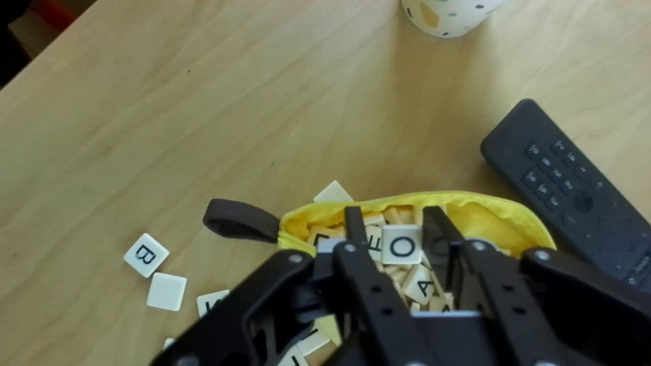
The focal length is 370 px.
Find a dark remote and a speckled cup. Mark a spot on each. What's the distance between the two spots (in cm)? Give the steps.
Dark remote: pixel (564, 188), depth ≈ 21.6 cm
Speckled cup: pixel (450, 16), depth ≈ 21.0 cm
Offset across the image ≈ 11.9 cm
Depth offset = 21.6 - 21.0 = 0.6 cm
Distance = sqrt(offset across the image^2 + depth offset^2) = sqrt(11.9^2 + 0.6^2) = 11.9 cm
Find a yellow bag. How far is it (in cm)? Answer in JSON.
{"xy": [501, 213], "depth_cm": 20.9}
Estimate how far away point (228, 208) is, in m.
0.178
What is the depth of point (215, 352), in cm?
8.3
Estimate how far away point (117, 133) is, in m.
0.225
